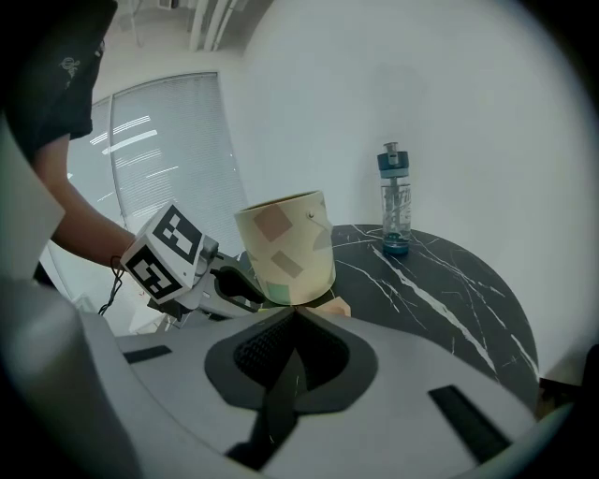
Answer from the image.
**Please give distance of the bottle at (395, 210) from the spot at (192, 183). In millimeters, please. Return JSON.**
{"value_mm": 1452}

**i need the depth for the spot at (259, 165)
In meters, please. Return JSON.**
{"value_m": 1.016}

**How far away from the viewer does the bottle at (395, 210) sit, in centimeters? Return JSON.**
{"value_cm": 28.0}

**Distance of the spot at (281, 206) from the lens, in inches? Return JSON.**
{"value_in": 7.4}

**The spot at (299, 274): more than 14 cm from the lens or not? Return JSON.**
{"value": true}

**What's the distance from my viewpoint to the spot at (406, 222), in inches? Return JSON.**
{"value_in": 11.0}

